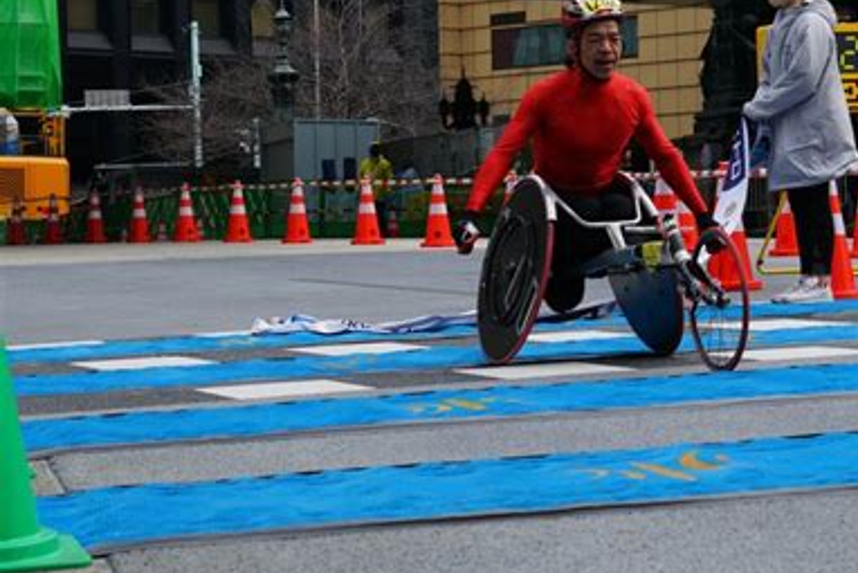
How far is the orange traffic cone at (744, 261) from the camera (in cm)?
1031.2
